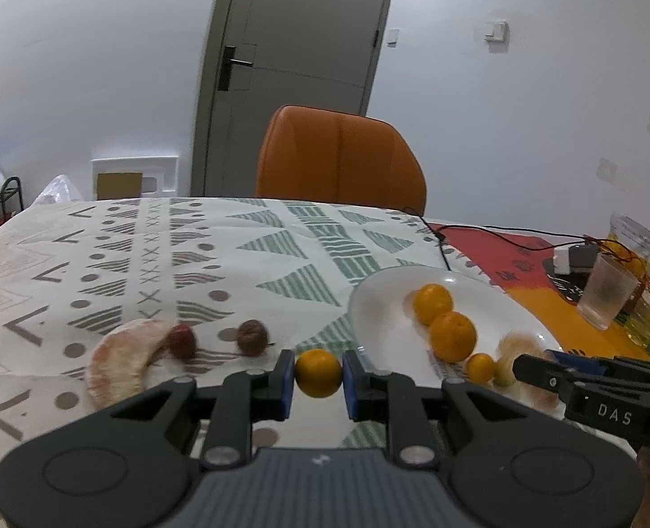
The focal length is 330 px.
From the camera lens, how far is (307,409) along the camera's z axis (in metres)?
0.200

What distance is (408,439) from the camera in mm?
64

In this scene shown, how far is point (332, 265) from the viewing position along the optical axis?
1.227ft

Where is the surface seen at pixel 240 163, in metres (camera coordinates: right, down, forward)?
(-0.432, -0.524, 1.630)

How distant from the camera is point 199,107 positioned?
141.5cm

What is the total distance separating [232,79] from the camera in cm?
140.1

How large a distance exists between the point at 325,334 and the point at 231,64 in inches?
61.66

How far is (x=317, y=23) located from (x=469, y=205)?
3.917 ft

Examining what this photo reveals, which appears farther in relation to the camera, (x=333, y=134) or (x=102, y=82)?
(x=102, y=82)

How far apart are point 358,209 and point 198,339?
40.8cm

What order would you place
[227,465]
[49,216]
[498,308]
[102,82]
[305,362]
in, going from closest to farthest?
[227,465] → [305,362] → [498,308] → [49,216] → [102,82]

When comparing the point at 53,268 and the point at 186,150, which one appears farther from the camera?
the point at 186,150

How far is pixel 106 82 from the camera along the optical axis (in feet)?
3.812

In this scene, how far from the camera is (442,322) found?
0.255 m

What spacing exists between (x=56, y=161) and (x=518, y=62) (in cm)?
204.2

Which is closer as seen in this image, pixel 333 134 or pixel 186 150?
pixel 333 134

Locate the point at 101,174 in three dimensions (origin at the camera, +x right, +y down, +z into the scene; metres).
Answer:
(-1.093, -0.453, 1.327)

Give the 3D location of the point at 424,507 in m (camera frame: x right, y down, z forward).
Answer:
(0.017, 0.040, 0.043)

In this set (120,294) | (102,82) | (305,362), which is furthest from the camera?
(102,82)

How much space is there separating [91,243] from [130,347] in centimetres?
20.3

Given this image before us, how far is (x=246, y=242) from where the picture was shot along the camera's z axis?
0.381m

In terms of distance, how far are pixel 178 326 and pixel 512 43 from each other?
122.5 centimetres

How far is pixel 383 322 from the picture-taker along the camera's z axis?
0.277m
